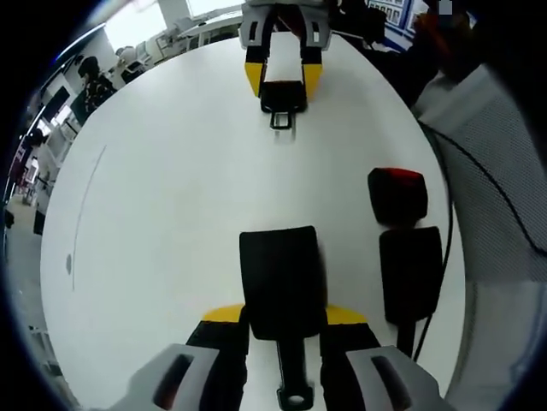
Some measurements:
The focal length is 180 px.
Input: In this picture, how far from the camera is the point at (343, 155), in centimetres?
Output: 16.2 cm
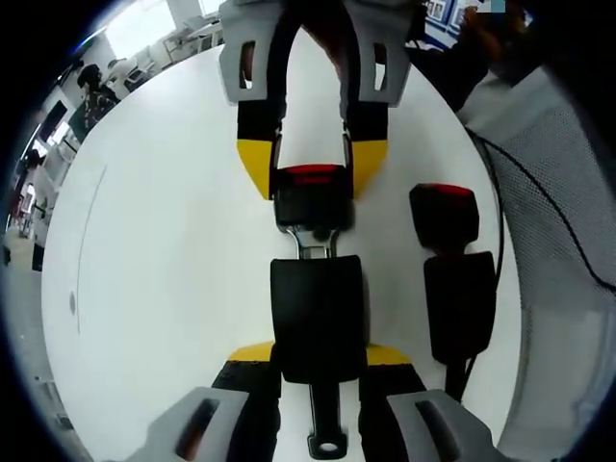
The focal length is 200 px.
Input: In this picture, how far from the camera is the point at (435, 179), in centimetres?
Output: 15.0 cm
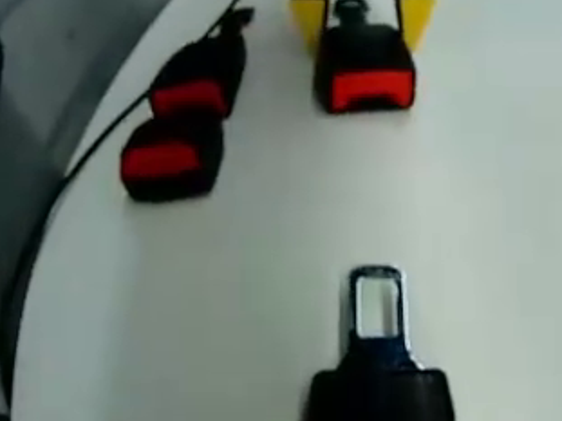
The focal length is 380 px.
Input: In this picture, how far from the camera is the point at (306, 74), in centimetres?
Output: 24.4 cm
